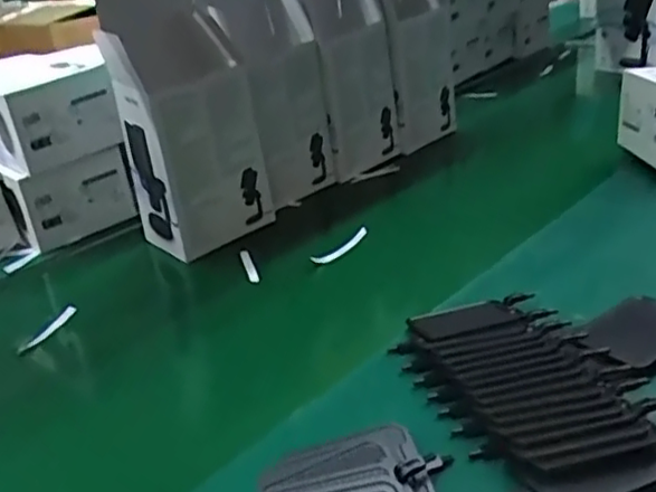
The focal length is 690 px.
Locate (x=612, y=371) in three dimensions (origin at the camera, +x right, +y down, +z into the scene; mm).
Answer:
(228, 100, 555)

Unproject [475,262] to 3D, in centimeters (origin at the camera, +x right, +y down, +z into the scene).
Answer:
(27.9, 3.0, 130.0)

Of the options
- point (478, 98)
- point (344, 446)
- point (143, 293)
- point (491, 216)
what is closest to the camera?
point (344, 446)

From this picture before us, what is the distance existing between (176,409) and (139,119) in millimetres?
420

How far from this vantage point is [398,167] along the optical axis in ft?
3.66

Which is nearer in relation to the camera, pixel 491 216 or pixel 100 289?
pixel 100 289

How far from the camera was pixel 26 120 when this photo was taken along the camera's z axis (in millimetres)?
907

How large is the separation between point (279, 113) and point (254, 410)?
43.5cm

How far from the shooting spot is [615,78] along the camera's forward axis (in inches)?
60.09

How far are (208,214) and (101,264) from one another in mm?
185

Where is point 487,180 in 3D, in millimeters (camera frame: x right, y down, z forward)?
(304, -124, 1297)

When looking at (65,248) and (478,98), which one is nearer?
(65,248)

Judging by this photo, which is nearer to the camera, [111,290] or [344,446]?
[344,446]

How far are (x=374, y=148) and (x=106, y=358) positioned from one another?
0.52 metres

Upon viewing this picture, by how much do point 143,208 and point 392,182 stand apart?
1.313 ft

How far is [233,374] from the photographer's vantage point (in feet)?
3.30

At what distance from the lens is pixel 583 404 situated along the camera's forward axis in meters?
0.52

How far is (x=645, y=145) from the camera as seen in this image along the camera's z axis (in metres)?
0.93

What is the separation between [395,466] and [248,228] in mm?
514

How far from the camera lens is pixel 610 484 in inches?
18.75

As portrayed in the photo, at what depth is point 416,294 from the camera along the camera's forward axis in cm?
128.3

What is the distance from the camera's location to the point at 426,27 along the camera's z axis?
3.857 feet

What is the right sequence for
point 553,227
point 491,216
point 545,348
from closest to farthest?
point 545,348
point 553,227
point 491,216
